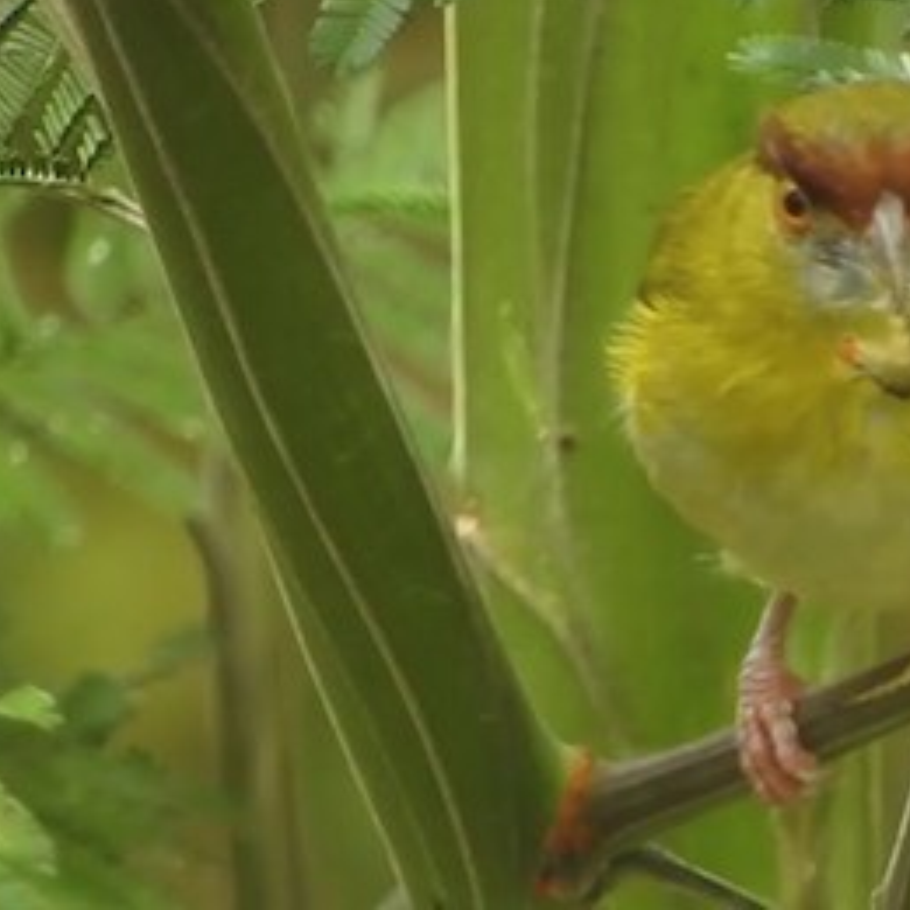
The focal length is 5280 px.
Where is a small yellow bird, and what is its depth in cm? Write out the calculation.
Location: (859, 379)
Edge pixels: (789, 799), (866, 85)
Apparent size = sqrt((866 - 789)^2 + (799 - 85)^2) = 718 px
Real size ≈ 8.8 cm
Depth = focal length * real size / apparent size = 5280 * 8.8 / 718 = 64.7 cm
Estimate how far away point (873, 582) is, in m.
0.646
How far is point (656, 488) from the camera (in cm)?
65.8
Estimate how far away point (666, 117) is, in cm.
66.4
